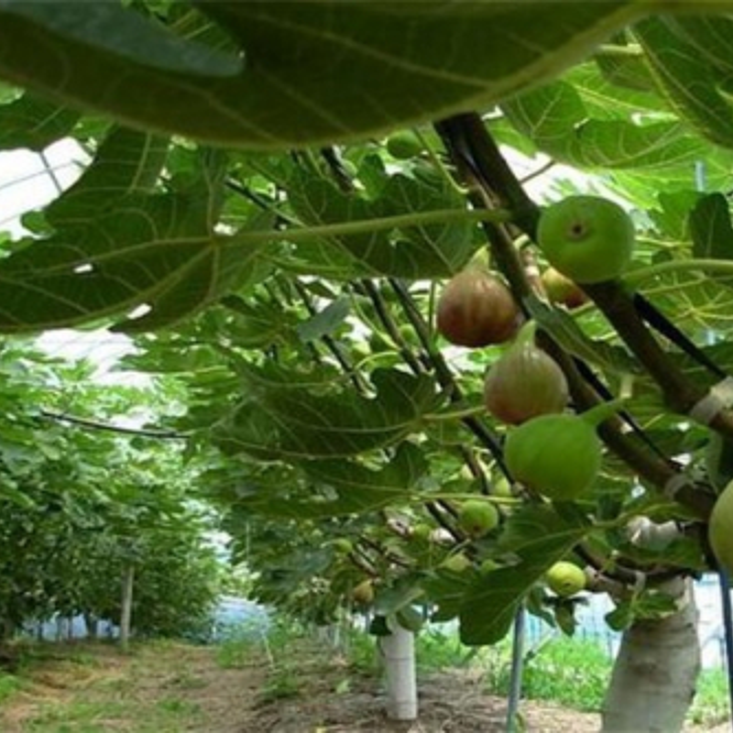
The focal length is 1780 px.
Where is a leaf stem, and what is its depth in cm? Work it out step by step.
Pixel: (373, 225)
Endpoints: (223, 238), (509, 212)
Size in pixels = √((509 - 223)² + (238 - 212)²) = 287 px
True size ≈ 11.7 cm
Depth = focal length × true size / size in pixels = 1780 × 11.7 / 287 = 72.6 cm
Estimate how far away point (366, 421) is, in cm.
87.7
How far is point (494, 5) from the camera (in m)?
0.595
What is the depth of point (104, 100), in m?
0.599
